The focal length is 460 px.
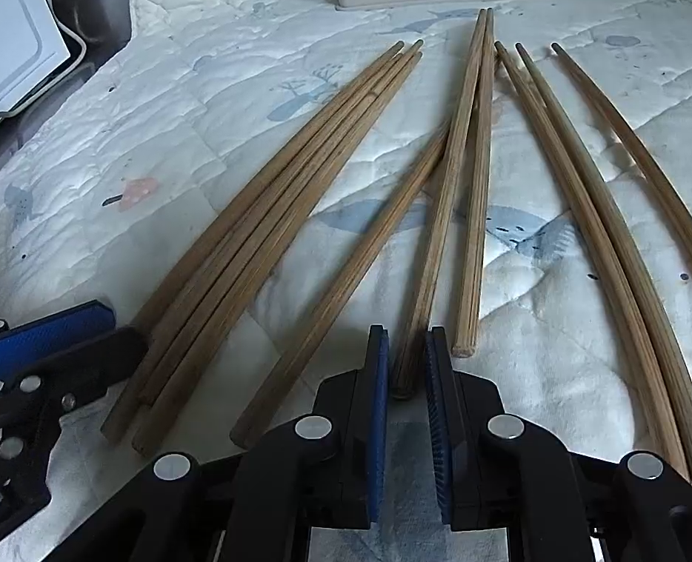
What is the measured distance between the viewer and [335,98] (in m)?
0.23

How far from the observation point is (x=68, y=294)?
0.606 ft

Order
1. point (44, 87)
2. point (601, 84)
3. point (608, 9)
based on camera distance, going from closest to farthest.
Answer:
point (601, 84)
point (608, 9)
point (44, 87)

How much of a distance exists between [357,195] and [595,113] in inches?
4.55

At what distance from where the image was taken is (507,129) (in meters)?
0.18

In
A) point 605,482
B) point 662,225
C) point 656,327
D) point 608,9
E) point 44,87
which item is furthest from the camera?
point 44,87

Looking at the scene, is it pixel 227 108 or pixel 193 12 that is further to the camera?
pixel 193 12

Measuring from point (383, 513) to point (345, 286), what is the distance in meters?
0.07

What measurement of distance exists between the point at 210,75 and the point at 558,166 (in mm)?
252

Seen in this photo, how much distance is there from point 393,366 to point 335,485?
0.06 metres

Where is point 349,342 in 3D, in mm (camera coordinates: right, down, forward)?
(1, 19, 137)

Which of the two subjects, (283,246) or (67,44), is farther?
(67,44)

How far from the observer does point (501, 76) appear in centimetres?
20.8

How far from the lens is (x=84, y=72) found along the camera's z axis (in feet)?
1.63

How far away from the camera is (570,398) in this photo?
10.7 centimetres

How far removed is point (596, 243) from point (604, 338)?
3.3 cm

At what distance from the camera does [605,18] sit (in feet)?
0.79

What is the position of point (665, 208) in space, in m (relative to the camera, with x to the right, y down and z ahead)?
(0.112, -0.023, 0.131)

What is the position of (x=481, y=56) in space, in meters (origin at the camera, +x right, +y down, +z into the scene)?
(0.070, -0.119, 0.214)

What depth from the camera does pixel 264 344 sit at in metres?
0.14

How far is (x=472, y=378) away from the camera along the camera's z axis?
0.328 feet

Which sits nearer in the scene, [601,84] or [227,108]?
[601,84]

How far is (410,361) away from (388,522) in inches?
1.77
